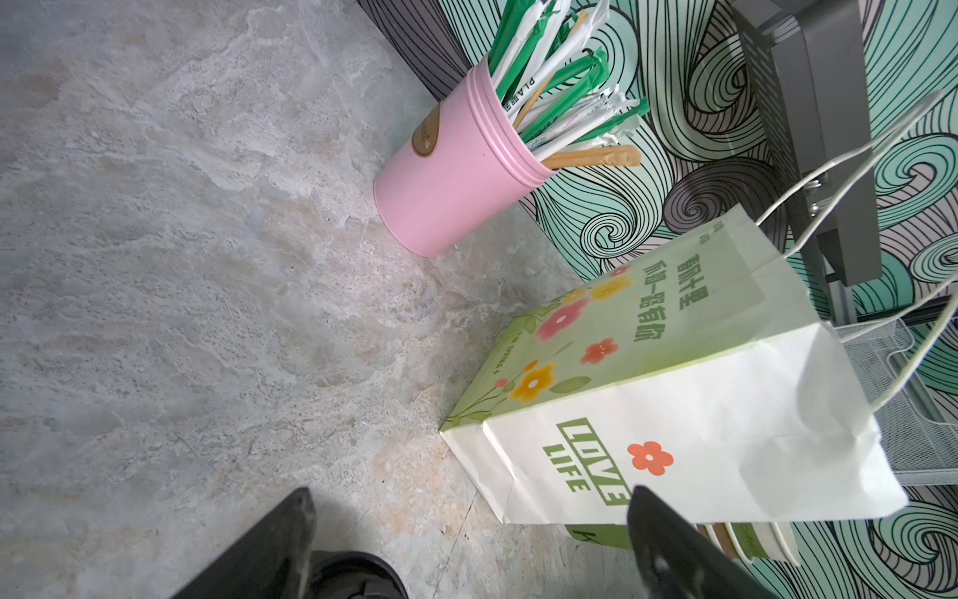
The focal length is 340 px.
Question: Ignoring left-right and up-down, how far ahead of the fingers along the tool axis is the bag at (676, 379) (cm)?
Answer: Estimated 8.6 cm.

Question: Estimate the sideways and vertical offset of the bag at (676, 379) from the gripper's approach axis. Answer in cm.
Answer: It's 11.3 cm right and 2.9 cm down in the gripper's frame.

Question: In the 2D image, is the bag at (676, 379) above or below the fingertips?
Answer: The bag at (676, 379) appears above the fingertips in the 2D image.

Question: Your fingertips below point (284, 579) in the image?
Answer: No.

